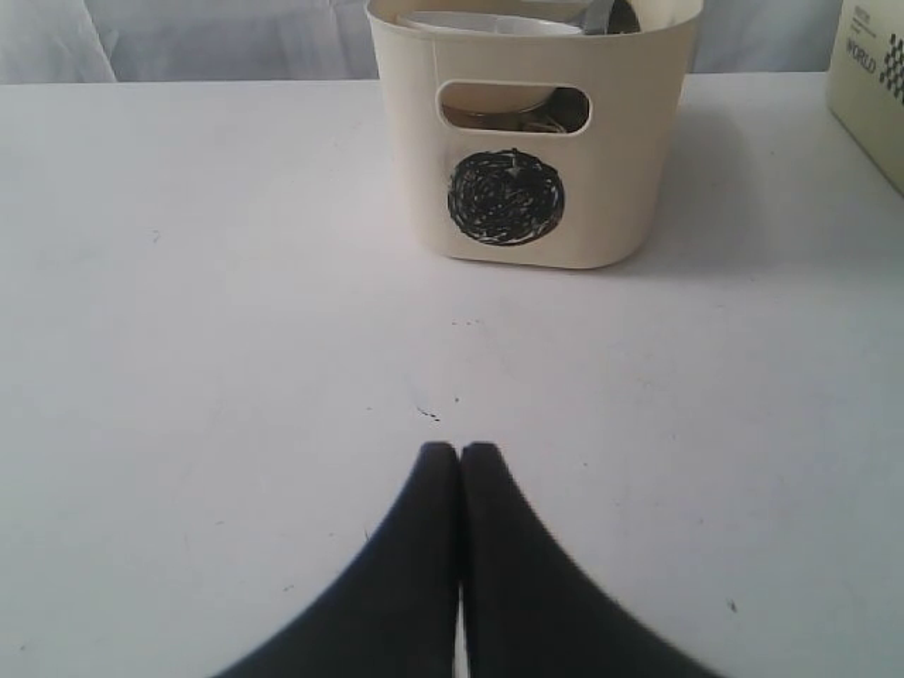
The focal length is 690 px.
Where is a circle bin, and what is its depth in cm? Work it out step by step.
Position in the image: (562, 201)
Edge pixels: (390, 134), (670, 134)
Apparent size = 670 - 390 = 280 px
Actual size ~ 15.2 cm
Depth = focal length * actual size / apparent size = 690 * 15.2 / 280 = 37.5 cm
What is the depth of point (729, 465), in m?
0.303
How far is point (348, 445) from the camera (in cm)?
32.1
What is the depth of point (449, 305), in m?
0.401
